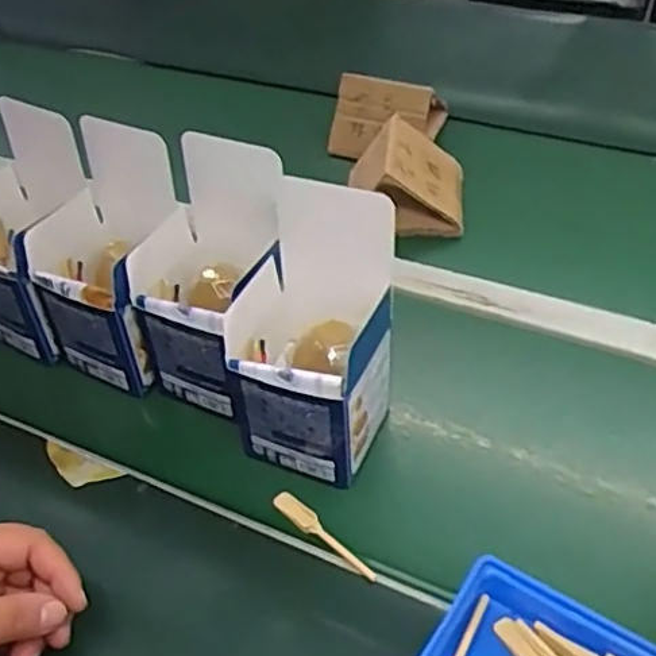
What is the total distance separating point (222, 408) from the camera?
567 mm

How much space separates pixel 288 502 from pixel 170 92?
0.66 meters

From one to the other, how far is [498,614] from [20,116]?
0.47m

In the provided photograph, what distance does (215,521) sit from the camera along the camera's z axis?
501 millimetres

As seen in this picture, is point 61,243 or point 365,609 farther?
point 61,243

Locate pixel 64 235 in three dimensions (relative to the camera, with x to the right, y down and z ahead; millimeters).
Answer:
(-206, -72, 595)

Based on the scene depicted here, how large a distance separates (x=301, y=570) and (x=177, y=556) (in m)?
0.09

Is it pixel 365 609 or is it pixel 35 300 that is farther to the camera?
pixel 35 300

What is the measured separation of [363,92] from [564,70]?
41.8cm

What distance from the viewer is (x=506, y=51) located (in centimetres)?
107.6

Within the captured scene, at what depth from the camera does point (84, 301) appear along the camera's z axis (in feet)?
1.78

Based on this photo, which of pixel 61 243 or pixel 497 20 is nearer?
pixel 61 243

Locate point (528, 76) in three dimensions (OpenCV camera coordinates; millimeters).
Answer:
(284, -357, 1092)

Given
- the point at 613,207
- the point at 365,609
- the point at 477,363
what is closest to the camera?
the point at 365,609

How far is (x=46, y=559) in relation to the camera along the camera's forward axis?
1.407 ft

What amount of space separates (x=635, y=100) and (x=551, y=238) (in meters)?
0.28

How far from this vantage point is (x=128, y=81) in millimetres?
988

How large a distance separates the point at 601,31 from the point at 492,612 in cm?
86.9

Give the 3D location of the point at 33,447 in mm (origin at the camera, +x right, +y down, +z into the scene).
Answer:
(-218, 88, 562)

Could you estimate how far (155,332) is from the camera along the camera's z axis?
1.785 ft

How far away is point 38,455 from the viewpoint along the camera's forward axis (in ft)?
1.83

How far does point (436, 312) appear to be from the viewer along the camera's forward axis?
3.047 ft

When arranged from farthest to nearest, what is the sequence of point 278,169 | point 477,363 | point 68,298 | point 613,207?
point 477,363
point 613,207
point 68,298
point 278,169
